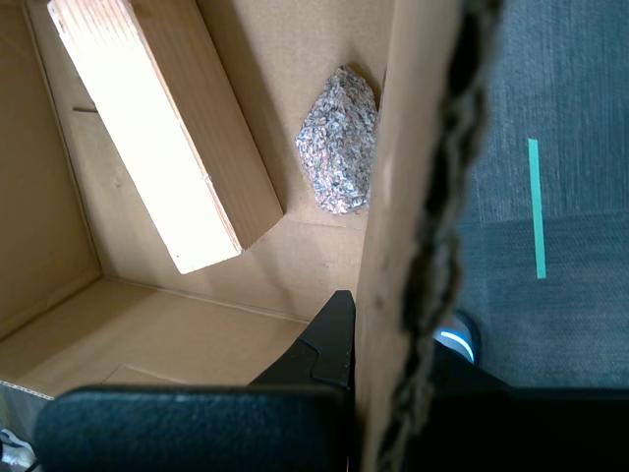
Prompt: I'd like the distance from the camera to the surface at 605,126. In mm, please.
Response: I'd estimate 199mm.

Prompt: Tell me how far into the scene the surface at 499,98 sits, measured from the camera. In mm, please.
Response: Estimated at 212mm.

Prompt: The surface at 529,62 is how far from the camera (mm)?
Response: Approximately 202mm.

